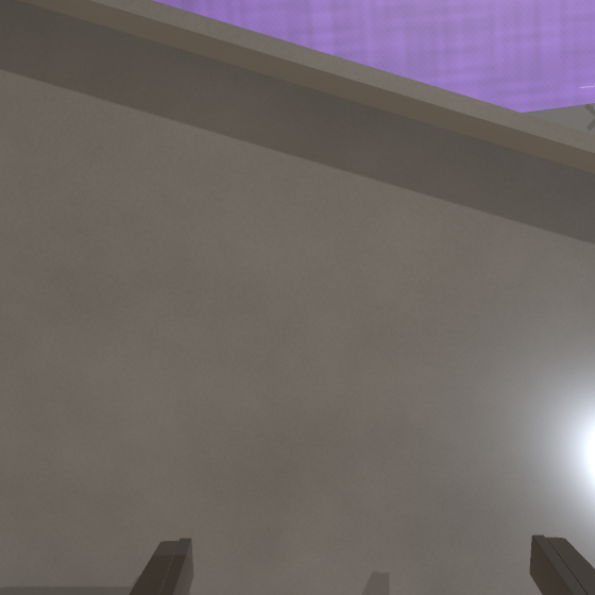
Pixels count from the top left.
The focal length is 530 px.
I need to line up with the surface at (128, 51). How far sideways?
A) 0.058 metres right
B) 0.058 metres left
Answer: B
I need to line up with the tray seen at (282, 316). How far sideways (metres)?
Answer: 0.017 metres left
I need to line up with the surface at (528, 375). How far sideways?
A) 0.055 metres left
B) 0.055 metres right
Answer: B
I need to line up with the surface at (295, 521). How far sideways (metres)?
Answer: 0.013 metres left
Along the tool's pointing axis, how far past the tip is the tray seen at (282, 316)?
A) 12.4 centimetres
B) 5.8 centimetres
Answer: B
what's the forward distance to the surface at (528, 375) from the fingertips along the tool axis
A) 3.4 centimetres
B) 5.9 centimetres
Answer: B
